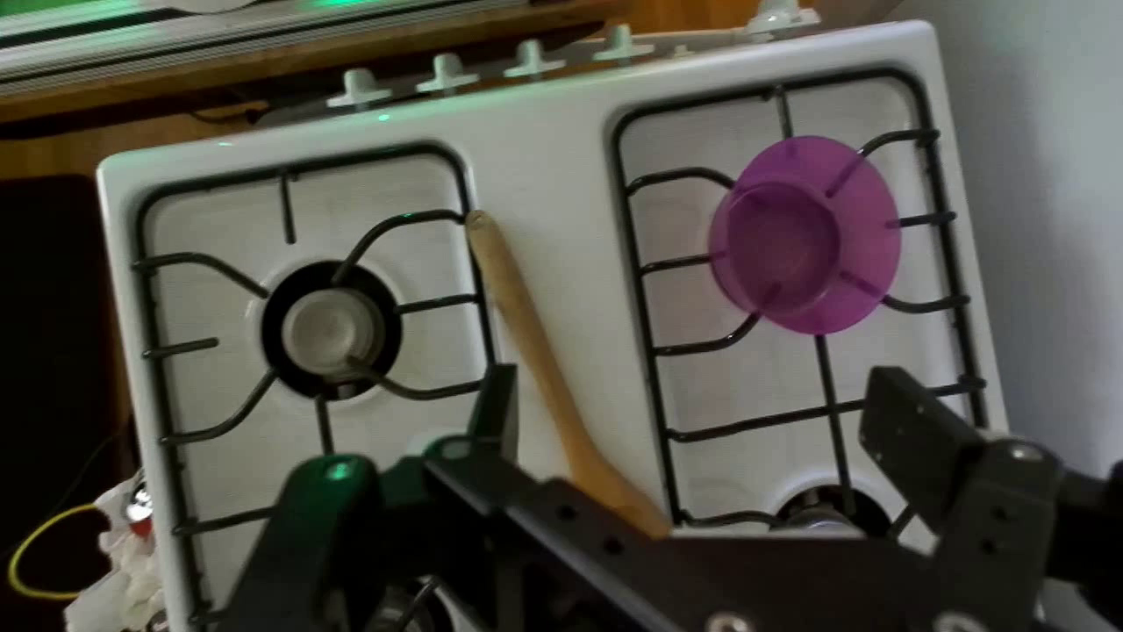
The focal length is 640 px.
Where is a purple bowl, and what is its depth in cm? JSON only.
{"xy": [782, 254], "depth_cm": 44.5}
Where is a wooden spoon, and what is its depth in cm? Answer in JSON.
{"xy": [544, 364], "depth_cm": 43.6}
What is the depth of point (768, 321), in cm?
45.6
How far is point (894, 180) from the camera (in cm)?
46.2
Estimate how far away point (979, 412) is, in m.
0.457
